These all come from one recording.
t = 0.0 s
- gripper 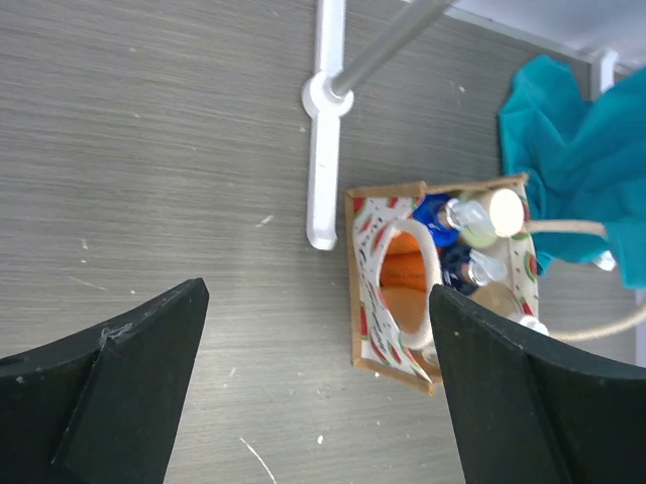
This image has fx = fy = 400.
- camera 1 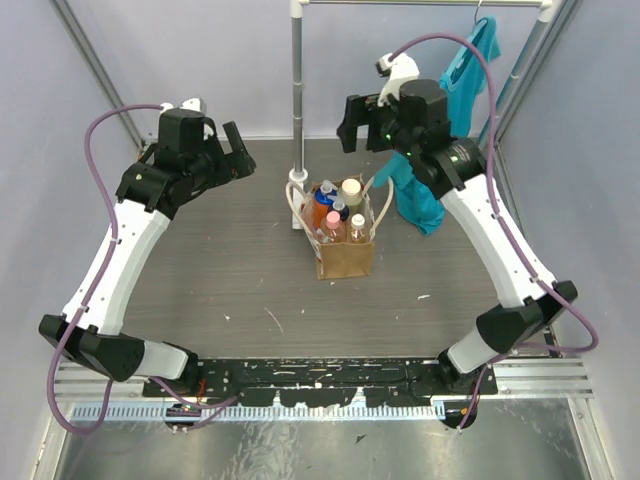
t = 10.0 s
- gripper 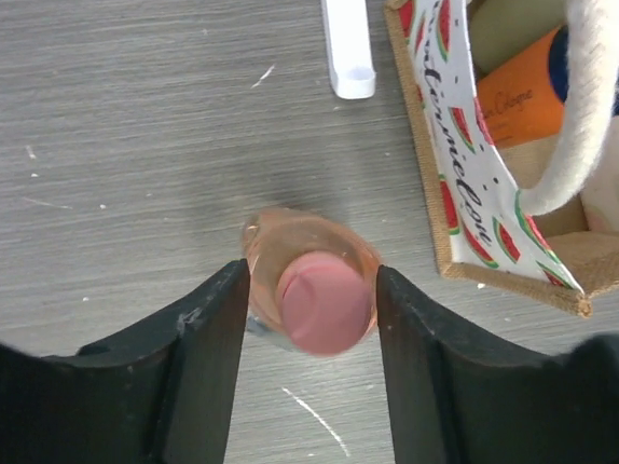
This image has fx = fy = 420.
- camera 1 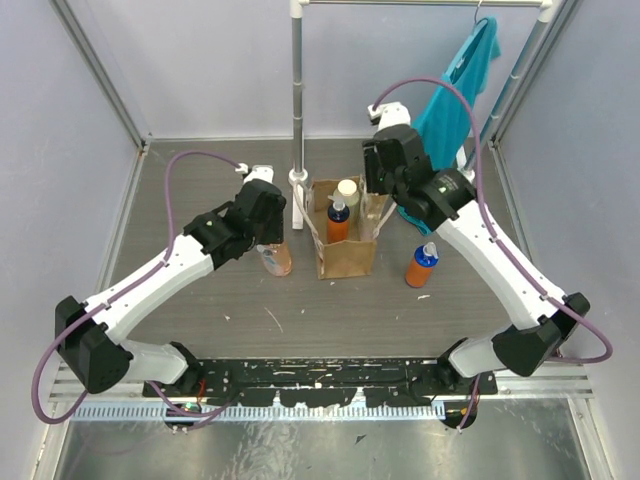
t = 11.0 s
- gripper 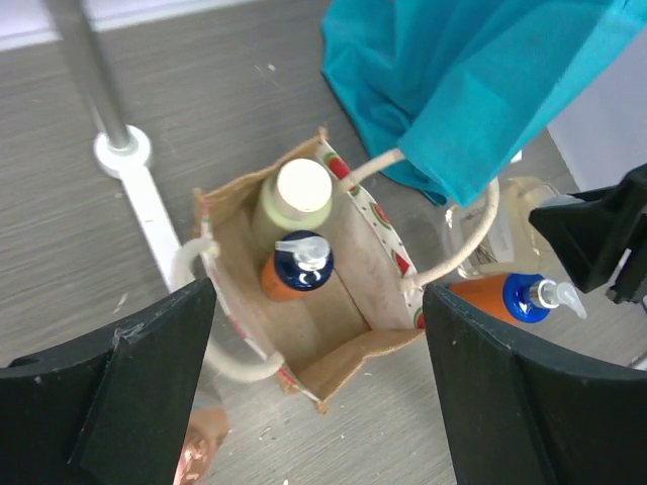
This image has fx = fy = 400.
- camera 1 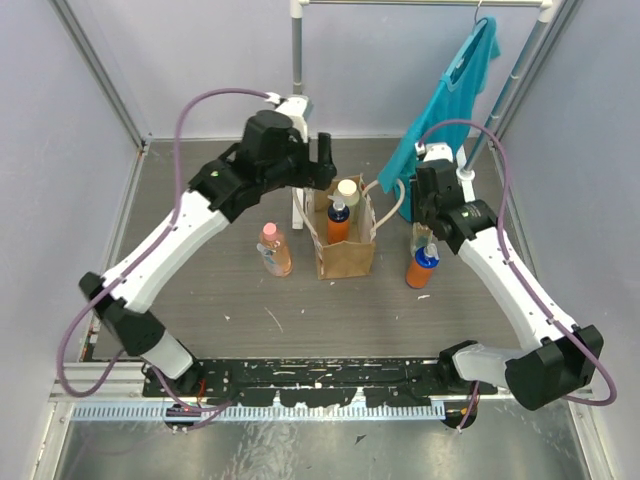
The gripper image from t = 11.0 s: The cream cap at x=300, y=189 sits 13.5 inches from the camera.
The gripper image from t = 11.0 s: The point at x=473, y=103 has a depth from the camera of 10.3 inches.
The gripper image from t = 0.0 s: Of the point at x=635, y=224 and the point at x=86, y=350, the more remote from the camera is the point at x=635, y=224.
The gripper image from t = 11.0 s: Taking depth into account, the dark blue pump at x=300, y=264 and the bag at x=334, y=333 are 7.1 inches apart.
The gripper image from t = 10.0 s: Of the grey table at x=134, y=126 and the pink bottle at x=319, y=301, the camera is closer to the pink bottle.
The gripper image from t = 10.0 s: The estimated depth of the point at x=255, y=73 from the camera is 12.7 inches.
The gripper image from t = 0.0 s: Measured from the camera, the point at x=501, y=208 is 15.3 inches away.
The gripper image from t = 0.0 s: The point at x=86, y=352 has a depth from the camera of 3.1 inches.
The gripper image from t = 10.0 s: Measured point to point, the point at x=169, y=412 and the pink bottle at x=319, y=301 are 2.7 inches apart.
